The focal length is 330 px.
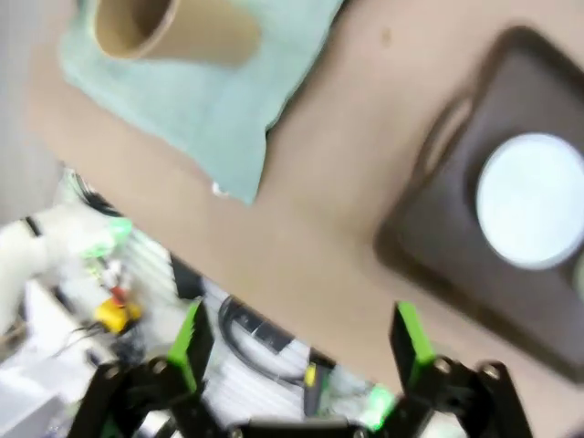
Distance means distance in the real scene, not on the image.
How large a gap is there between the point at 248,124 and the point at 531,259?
29.9 cm

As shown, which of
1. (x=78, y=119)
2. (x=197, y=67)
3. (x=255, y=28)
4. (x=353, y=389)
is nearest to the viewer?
(x=255, y=28)

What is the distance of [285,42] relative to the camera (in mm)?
290

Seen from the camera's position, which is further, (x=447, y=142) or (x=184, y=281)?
(x=184, y=281)

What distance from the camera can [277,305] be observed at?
1.318 feet

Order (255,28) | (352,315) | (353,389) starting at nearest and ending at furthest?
(255,28) < (352,315) < (353,389)

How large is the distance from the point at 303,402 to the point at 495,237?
1.827 feet

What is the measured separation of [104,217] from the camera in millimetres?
618

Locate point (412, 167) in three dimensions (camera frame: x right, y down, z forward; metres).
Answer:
(0.113, -0.057, 0.304)

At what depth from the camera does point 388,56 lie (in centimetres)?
27.9

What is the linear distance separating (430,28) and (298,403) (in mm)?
697

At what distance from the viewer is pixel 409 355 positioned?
11.7 cm

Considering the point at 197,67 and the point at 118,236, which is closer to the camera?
the point at 197,67

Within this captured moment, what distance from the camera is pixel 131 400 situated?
0.09m

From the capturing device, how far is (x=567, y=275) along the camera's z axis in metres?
0.28

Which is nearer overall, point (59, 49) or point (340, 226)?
point (340, 226)

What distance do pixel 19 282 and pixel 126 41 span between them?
48.4 cm

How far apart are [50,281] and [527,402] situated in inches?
46.53

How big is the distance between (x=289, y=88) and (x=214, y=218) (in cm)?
17.9

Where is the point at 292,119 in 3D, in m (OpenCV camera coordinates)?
(-0.004, -0.109, 0.326)

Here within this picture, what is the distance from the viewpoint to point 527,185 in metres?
0.23

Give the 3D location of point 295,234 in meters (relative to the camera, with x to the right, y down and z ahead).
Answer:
(-0.001, 0.010, 0.365)

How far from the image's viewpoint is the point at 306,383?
56.4 centimetres
